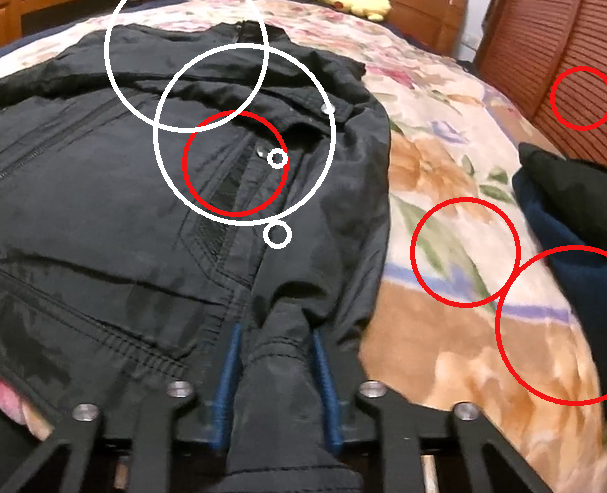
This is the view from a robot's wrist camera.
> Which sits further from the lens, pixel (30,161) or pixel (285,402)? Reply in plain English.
Between pixel (285,402) and pixel (30,161), the one lying at greater depth is pixel (30,161).
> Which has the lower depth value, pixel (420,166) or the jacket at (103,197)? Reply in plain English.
In the depth comparison of pixel (420,166) and the jacket at (103,197), the closer one is the jacket at (103,197).
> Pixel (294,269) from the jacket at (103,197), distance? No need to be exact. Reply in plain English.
In the real scene, pixel (294,269) and the jacket at (103,197) are separated by 0.11 meters, point to point.
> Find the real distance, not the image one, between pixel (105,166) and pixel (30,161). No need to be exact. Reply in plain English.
Pixel (105,166) and pixel (30,161) sit about 0.06 meters from each other.
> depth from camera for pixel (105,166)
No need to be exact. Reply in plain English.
Pixel (105,166) sits 0.16 meters from the camera.
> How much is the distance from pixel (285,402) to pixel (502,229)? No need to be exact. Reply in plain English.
Measured in 3D, the distance from pixel (285,402) to pixel (502,229) is 0.29 meters.
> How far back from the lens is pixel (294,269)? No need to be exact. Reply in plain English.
From the lens, pixel (294,269) is about 0.14 meters away.
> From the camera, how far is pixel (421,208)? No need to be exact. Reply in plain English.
Relative to the camera, pixel (421,208) sits at a depth of 0.25 meters.
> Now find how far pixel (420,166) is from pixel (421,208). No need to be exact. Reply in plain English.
In the real scene, pixel (421,208) and pixel (420,166) are separated by 0.09 meters, point to point.
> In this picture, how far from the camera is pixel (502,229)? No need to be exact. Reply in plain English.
In this image, the depth of pixel (502,229) is roughly 0.28 meters.
